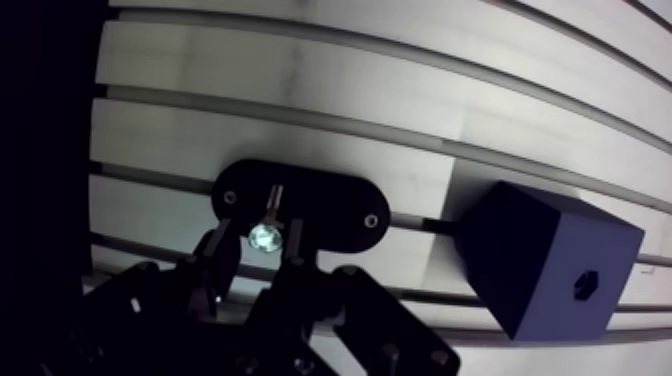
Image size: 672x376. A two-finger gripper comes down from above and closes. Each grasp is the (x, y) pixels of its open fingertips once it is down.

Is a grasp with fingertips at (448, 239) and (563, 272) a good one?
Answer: No

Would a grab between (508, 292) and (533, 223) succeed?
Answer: No

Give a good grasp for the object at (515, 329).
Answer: [[493, 324], [547, 186]]

